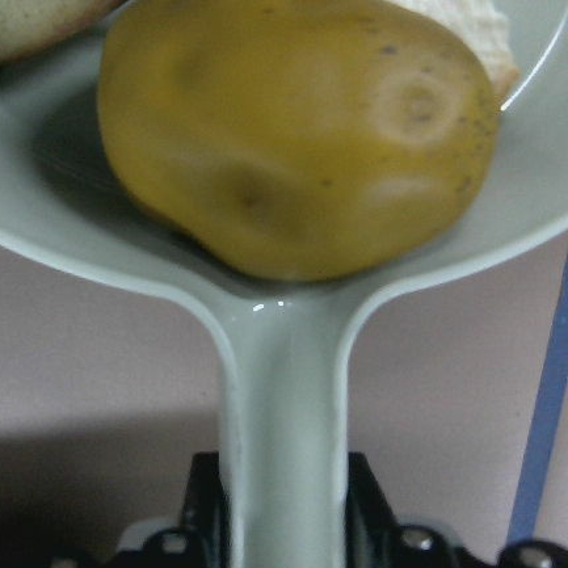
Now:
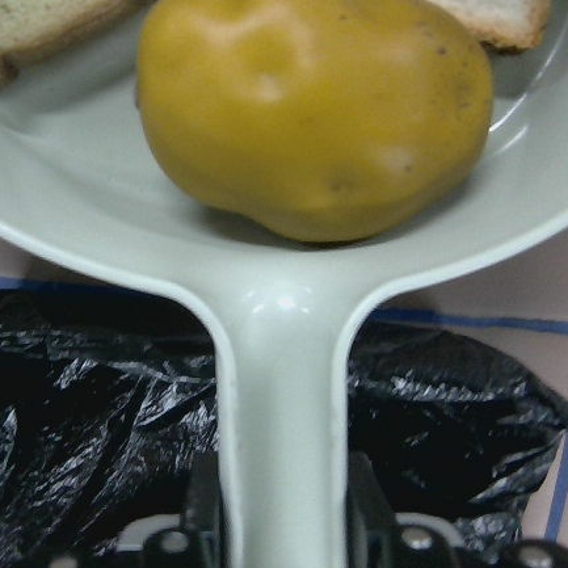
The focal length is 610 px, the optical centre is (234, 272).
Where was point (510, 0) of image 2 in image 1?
out of view
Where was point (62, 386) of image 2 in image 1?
out of view
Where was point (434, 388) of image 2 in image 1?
out of view
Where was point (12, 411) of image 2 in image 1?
out of view
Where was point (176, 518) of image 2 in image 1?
on the gripper
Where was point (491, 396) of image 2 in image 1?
out of view
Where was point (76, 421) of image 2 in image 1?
out of view
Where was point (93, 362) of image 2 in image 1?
out of view
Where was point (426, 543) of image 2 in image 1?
on the gripper
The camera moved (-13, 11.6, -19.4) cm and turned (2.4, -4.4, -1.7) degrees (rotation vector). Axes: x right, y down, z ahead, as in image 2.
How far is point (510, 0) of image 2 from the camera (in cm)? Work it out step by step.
Match in image 1: out of view, so can't triangulate
Depth ≈ 18.2 cm
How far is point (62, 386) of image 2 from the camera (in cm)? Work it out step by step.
Match in image 1: out of view, so can't triangulate
Depth ≈ 34.4 cm
